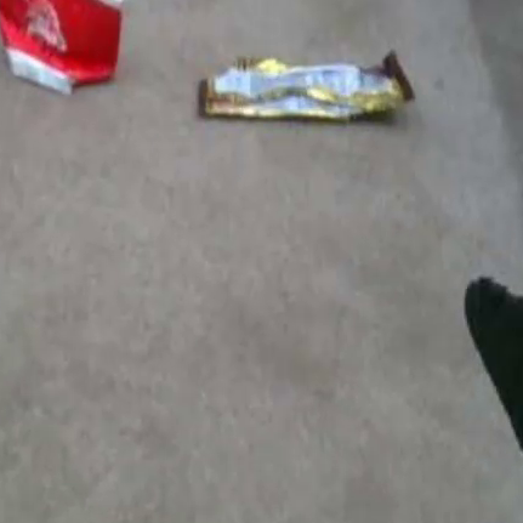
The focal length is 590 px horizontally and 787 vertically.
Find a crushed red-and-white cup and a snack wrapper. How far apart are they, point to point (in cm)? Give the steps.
Crushed red-and-white cup: pixel (52, 15), depth ≈ 56.5 cm
Snack wrapper: pixel (302, 89), depth ≈ 57.3 cm
Offset in the image plane ≈ 24.7 cm
Depth offset = 57.3 - 56.5 = 0.8 cm
Total distance = √(offset in the image plane² + depth offset²) = √(24.7² + 0.8²) = 24.7 cm
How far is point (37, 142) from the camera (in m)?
0.537
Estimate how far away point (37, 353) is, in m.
0.397
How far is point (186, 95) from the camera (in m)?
0.586
